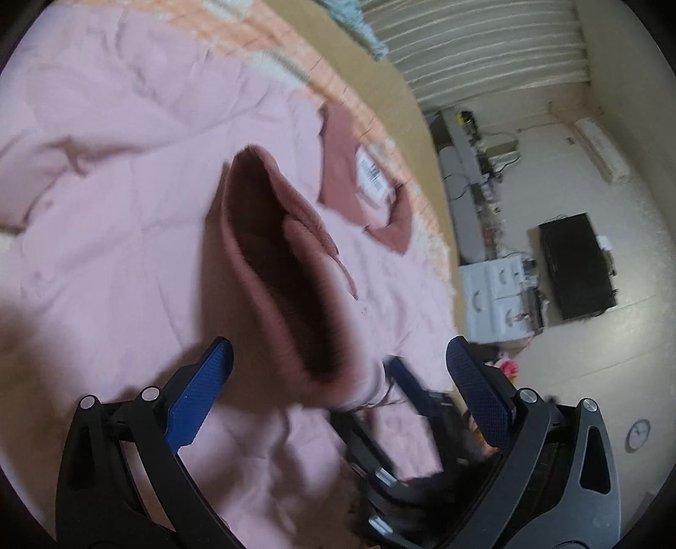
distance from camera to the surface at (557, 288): 52.5 inches
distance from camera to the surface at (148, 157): 4.1 inches
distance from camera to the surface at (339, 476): 6.9 inches
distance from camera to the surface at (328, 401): 4.0 inches
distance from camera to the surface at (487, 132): 93.5 inches
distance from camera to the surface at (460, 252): 64.9 inches
